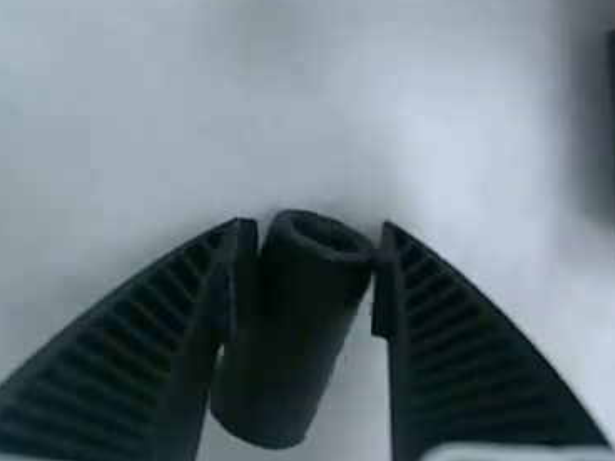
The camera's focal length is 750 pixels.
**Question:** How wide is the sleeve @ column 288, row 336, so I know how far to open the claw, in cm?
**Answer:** 1.7cm.

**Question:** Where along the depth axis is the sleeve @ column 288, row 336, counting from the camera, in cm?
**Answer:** 12.8cm.

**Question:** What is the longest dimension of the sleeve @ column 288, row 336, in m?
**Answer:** 0.045m.

